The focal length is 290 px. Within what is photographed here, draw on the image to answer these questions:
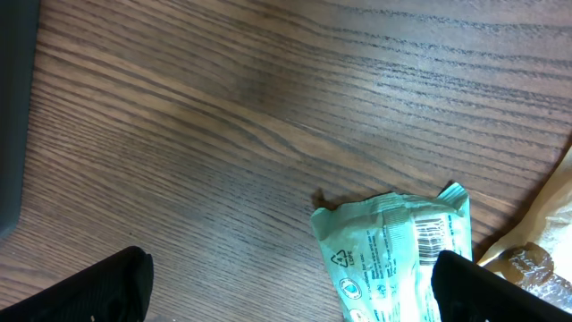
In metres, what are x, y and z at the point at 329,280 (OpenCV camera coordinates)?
(0.027, 0.074, 0.181)

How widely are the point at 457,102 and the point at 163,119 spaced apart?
0.157 metres

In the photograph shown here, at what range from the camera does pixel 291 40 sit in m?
0.145

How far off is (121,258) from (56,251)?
6.58 inches

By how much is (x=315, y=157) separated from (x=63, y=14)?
15.6cm

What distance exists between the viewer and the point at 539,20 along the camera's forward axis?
0.130 meters

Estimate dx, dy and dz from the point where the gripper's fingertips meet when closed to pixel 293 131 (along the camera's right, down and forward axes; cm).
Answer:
(0.5, -5.0, 6.2)

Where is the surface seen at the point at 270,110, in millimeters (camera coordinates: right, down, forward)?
(-9, -27, 156)

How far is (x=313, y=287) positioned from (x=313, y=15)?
15.7 cm

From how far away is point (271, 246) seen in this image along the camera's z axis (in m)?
0.179

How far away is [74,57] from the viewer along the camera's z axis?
160 millimetres

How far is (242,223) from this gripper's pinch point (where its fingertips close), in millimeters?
86

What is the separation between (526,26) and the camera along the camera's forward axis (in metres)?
0.131

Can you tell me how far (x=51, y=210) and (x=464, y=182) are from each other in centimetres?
25.6

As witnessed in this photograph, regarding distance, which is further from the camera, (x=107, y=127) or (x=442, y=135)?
(x=107, y=127)

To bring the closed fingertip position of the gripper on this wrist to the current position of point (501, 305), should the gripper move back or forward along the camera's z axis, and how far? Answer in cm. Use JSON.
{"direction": "back", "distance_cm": 2.9}

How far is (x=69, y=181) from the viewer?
7.22 inches

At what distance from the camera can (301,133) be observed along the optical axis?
158 millimetres

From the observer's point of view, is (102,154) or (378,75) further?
(102,154)

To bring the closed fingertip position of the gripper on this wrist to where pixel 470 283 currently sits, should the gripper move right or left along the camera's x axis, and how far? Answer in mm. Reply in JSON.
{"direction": "right", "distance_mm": 50}

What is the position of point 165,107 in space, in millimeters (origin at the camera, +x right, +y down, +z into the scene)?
(-68, -30, 162)

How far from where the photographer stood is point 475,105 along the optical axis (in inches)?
5.64

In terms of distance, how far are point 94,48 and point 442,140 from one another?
7.62 inches

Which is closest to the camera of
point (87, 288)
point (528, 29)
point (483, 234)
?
point (87, 288)

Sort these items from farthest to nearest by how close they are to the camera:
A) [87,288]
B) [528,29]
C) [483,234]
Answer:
[483,234] → [528,29] → [87,288]

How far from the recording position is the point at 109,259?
0.265 feet
